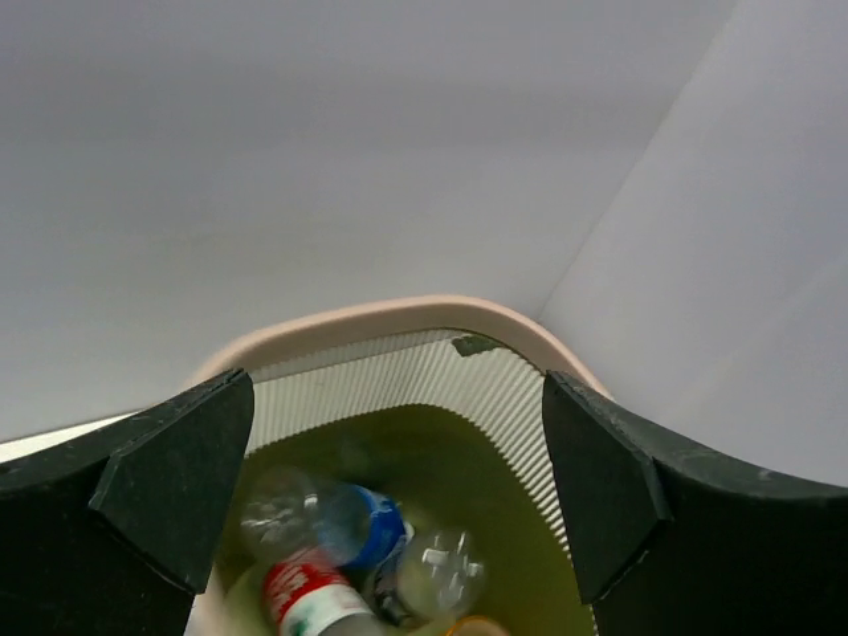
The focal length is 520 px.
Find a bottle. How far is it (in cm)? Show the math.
Location: (431, 579)
Edge pixels: (368, 593), (483, 565)
Span in pixels = sqrt((483 - 368)^2 + (593 - 565)^2) = 118 px
Actual span ≈ 9.8 cm
Depth = focal length * actual span / span in pixels = 520 * 9.8 / 118 = 43.2 cm
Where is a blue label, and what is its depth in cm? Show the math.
Location: (387, 530)
Edge pixels: (375, 564), (381, 494)
Span in pixels = sqrt((381 - 375)^2 + (564 - 494)^2) = 70 px
Actual span ≈ 5.4 cm
Depth = focal length * actual span / span in pixels = 520 * 5.4 / 70 = 40.1 cm
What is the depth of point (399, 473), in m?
0.460
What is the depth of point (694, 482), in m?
0.068
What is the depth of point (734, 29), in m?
0.538
